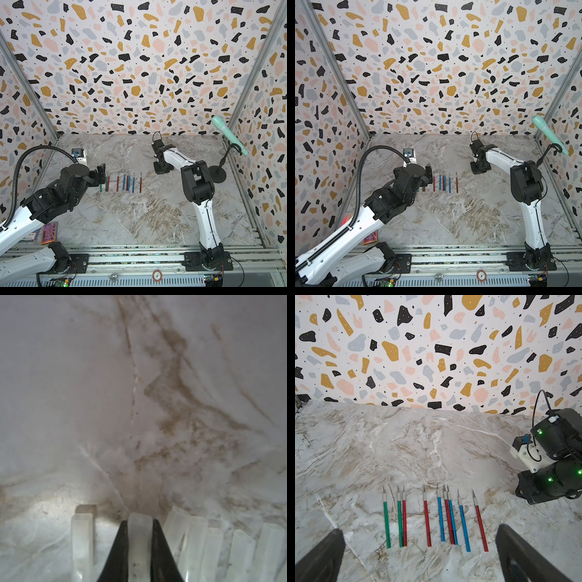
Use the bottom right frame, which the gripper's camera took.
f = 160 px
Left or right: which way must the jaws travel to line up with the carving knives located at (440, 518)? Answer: From what I can see, right.
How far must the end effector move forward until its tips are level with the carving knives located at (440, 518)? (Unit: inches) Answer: Still 8.0 inches.
